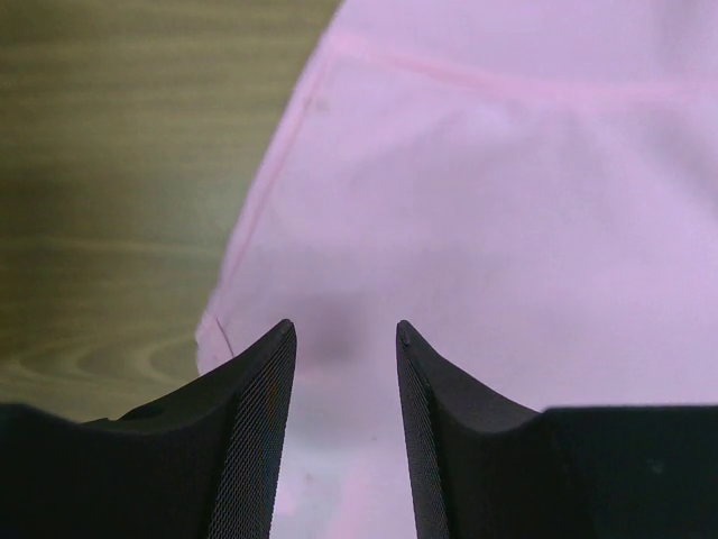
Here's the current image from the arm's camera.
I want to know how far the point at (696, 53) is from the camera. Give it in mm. Close to 179 millimeters.
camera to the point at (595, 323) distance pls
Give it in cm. That's 19.7 centimeters.
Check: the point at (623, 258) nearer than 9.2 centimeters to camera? No.
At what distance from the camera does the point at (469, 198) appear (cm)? It's about 19.0 centimeters away.
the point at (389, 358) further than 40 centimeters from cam No.
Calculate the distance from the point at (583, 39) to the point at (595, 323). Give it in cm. That's roughly 12.1 centimeters.
